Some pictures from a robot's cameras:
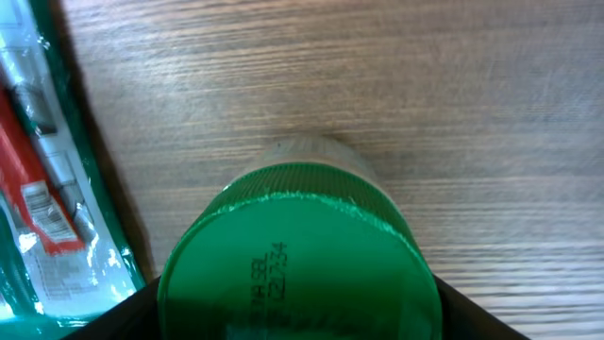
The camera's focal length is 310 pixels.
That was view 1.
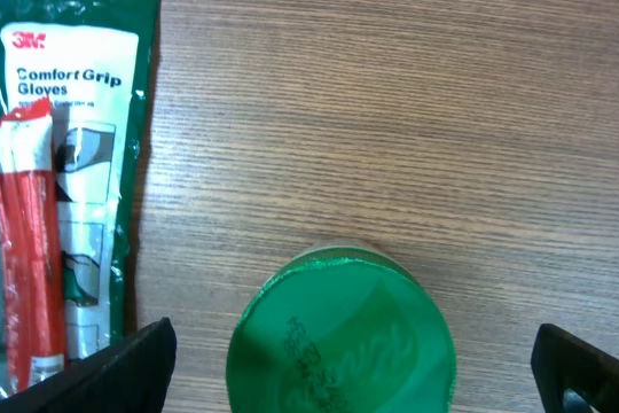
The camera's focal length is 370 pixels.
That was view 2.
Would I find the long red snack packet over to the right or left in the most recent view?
left
